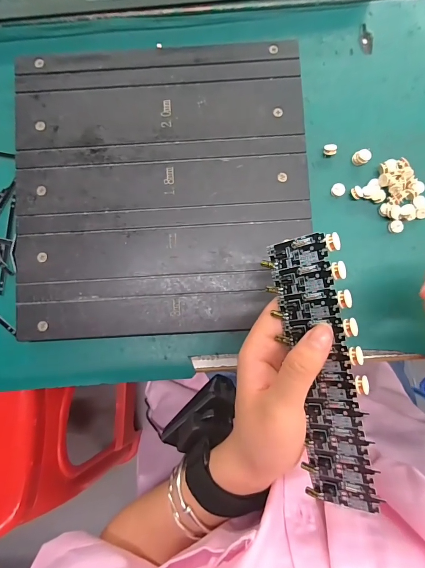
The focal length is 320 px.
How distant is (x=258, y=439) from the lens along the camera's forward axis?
180 mm

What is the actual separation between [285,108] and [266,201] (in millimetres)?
76

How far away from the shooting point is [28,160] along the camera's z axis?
258mm

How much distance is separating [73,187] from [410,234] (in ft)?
0.889

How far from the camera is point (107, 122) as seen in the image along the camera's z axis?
25.9 centimetres

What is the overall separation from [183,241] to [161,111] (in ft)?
0.348

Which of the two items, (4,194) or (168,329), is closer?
(168,329)

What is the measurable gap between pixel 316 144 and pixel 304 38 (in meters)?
0.092

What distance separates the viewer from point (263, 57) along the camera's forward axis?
0.862 feet

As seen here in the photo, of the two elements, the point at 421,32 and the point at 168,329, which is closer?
the point at 168,329

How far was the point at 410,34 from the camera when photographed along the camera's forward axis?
273mm

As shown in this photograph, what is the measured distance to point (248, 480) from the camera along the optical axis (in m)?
0.193

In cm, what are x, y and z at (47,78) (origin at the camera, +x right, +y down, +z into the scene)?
(-13.2, -16.4, 26.5)

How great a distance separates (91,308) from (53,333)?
0.033 metres

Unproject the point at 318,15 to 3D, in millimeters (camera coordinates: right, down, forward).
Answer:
(91, -228, 279)

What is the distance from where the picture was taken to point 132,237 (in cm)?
25.0

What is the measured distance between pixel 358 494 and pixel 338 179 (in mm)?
224

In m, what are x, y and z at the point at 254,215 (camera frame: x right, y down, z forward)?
(0.033, -0.053, 0.251)

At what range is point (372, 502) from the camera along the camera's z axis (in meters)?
0.172

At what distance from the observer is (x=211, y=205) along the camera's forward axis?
9.96 inches
